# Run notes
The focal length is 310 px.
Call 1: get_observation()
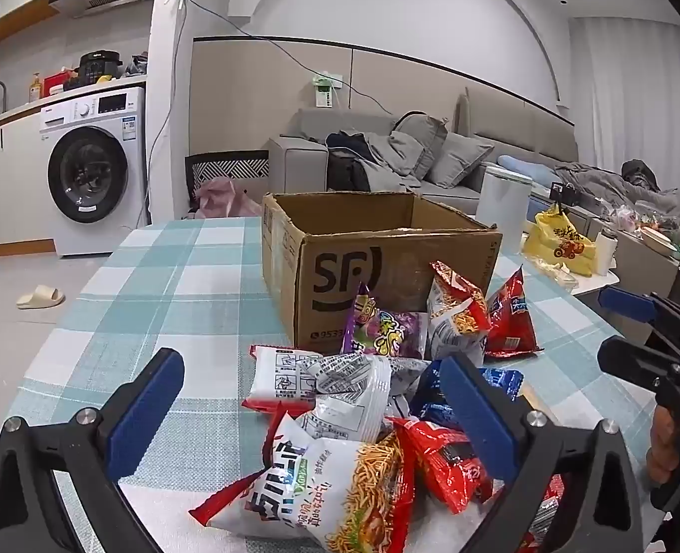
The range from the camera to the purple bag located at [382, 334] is 0.281 metres.
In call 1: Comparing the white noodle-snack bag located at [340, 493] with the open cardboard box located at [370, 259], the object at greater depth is the open cardboard box.
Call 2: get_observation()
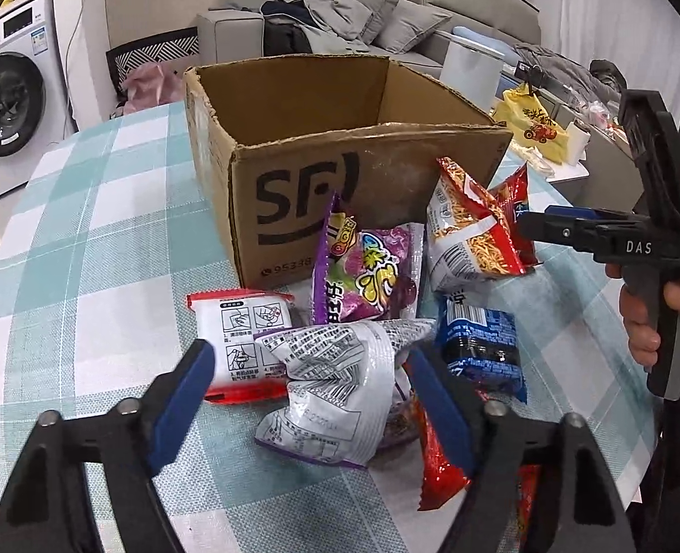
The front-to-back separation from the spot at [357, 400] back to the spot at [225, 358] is 0.036 metres.
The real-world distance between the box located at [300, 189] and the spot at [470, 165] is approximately 0.150 metres.
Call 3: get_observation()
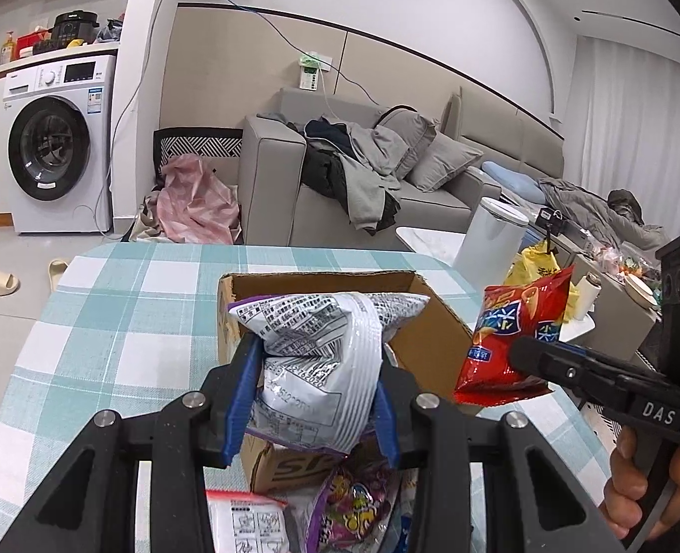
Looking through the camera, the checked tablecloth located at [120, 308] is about 0.380 metres away.
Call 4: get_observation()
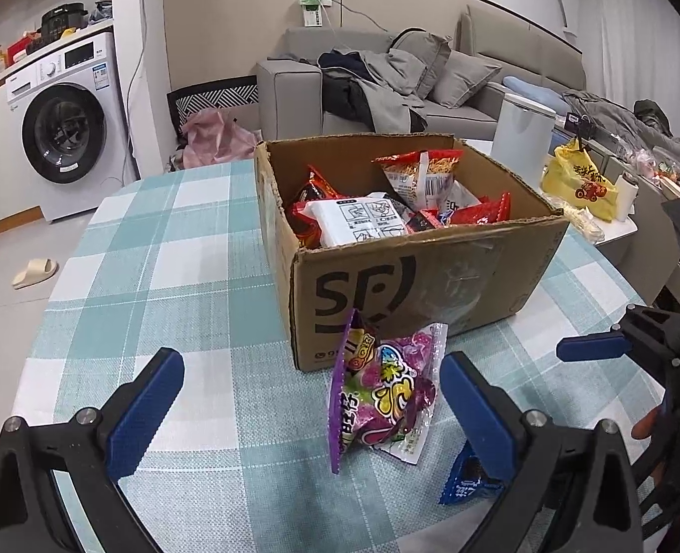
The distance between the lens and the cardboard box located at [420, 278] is 0.199 metres.
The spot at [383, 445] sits 0.199 metres from the camera.
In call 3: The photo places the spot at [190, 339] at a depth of 0.381 metres.
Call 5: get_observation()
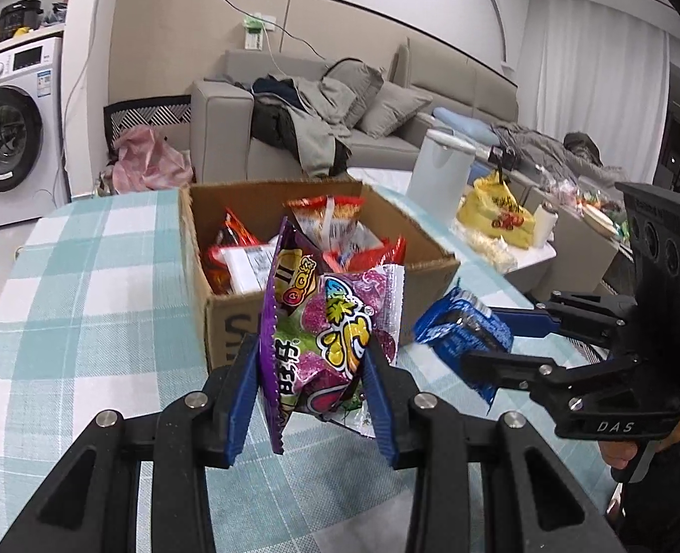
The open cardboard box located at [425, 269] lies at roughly 0.279 metres from the camera.
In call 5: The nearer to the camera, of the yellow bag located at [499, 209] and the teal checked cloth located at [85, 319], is the teal checked cloth.
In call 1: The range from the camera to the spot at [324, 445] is 0.176 metres.
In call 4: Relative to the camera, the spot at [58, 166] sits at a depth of 1.149 metres.
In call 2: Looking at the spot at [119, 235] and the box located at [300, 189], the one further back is the spot at [119, 235].
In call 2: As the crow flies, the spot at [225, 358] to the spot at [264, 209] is 0.094 metres.
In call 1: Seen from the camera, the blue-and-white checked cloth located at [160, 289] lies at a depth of 0.397 metres.
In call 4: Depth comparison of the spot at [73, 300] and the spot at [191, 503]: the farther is the spot at [73, 300].
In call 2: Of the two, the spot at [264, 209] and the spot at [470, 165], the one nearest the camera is the spot at [264, 209].
